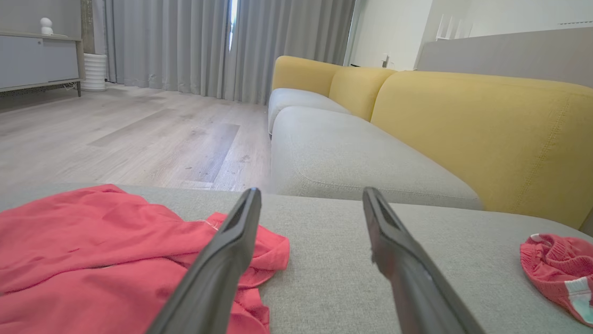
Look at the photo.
[request] What's the camera's distance to the red shirt seen at (76, 249)?
[reply] 19.0 cm.
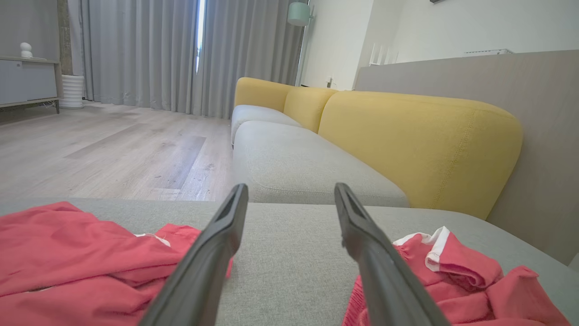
[request] What's the camera's distance to the spot at pixel (55, 59)?
[reply] 220.9 cm.
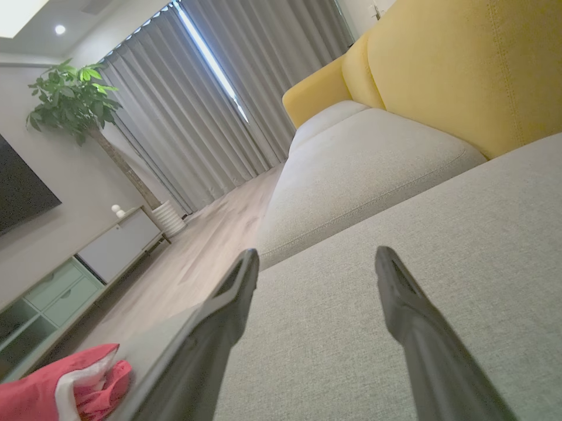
[request] What's the camera's distance to the leafy plant seen at (76, 93)?
[reply] 288.9 cm.
